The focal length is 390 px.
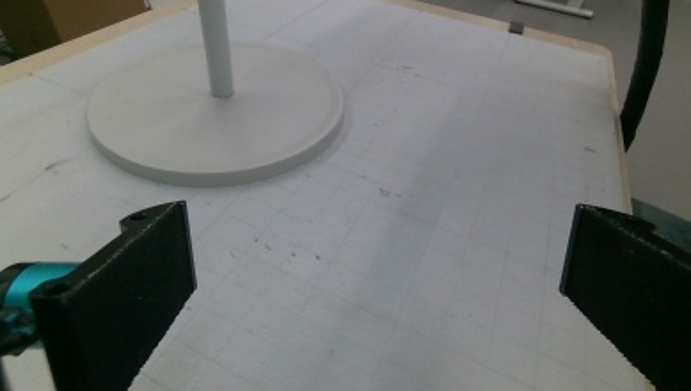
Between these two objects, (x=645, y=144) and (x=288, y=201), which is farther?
(x=645, y=144)

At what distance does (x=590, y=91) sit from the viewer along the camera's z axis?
42.8 cm

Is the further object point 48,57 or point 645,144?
point 645,144

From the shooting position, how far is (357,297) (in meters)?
0.215

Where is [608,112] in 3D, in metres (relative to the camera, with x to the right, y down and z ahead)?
(0.269, -0.085, 0.397)

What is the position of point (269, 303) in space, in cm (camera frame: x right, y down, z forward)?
(-4.1, 5.8, 20.7)

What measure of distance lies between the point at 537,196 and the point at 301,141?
18.3 cm

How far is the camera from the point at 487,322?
8.34 inches

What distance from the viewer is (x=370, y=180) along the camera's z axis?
28.6 cm

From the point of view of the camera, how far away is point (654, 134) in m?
1.688

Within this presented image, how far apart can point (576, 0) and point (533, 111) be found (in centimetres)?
308.7

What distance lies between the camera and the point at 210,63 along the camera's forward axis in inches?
12.17

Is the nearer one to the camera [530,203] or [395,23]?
[530,203]

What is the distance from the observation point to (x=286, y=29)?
46.9 cm

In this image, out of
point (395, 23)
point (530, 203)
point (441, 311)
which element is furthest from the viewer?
point (395, 23)

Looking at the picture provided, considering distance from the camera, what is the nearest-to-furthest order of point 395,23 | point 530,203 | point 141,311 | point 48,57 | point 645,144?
1. point 141,311
2. point 530,203
3. point 48,57
4. point 395,23
5. point 645,144

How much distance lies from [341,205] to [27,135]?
0.805 feet

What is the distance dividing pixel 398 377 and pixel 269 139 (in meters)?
0.188

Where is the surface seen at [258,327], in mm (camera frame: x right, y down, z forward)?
(-45, 68, 197)

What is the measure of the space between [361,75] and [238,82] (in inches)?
5.02

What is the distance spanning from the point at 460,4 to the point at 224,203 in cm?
294.3

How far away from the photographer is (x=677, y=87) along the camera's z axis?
204.7 cm

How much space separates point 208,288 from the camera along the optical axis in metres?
0.210
